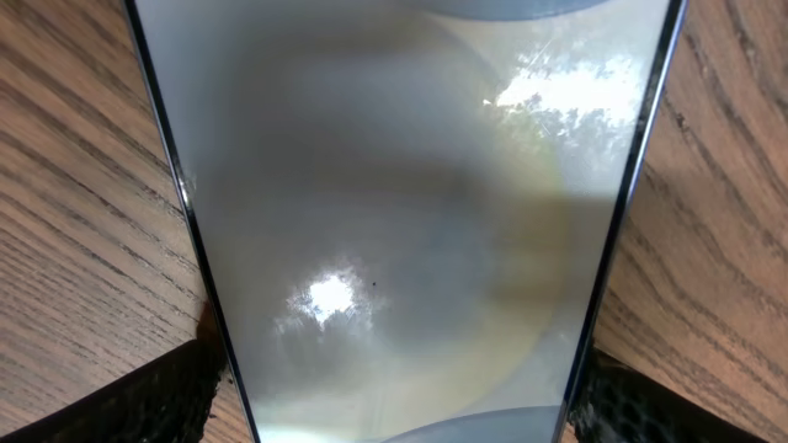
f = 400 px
sideways and up-down gripper shift to the phone at (406, 135):
Right: 0 centimetres; up: 6 centimetres.
distance from camera to the phone at (406, 135):
6 centimetres.
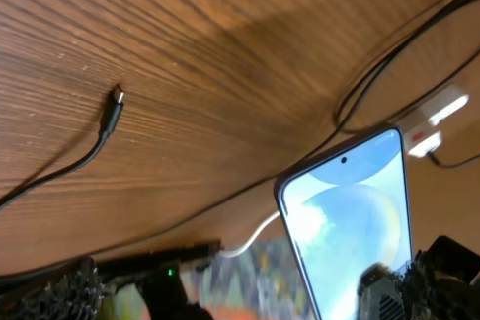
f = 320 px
distance from camera to the phone at (341, 194):
16 centimetres.
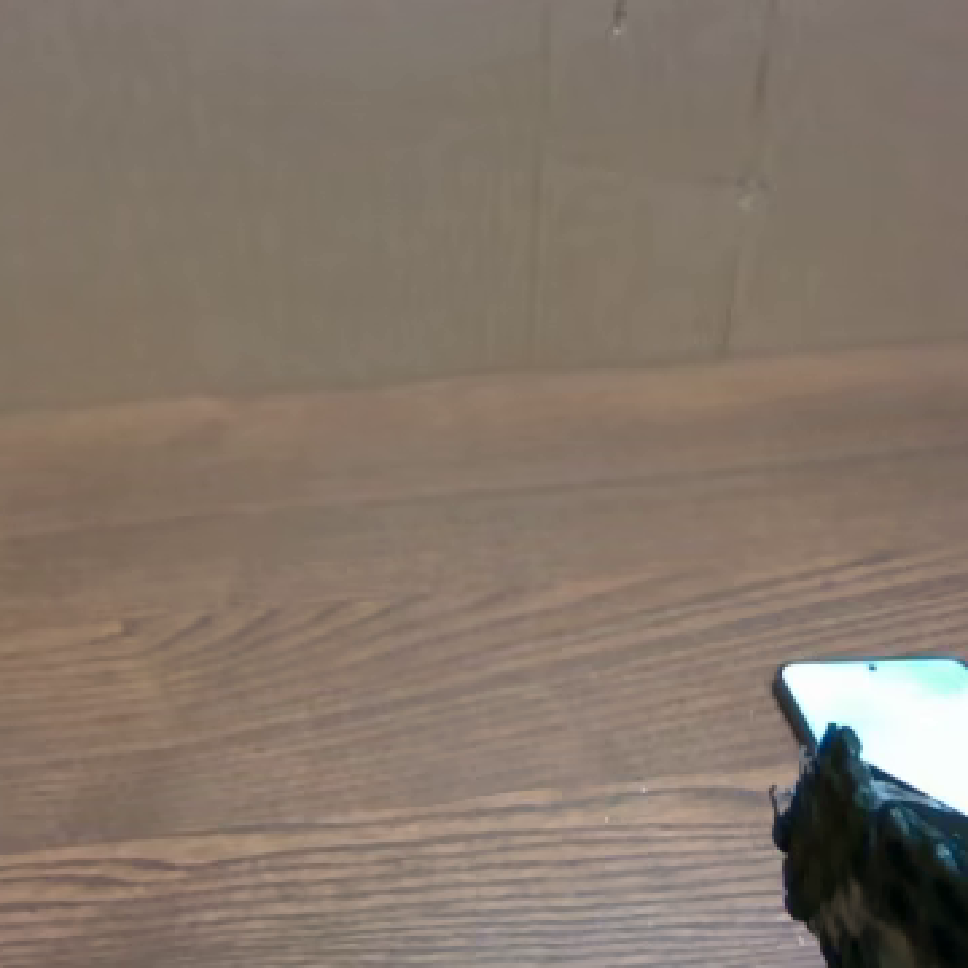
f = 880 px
distance from camera to the phone at (942, 738):
31 centimetres.
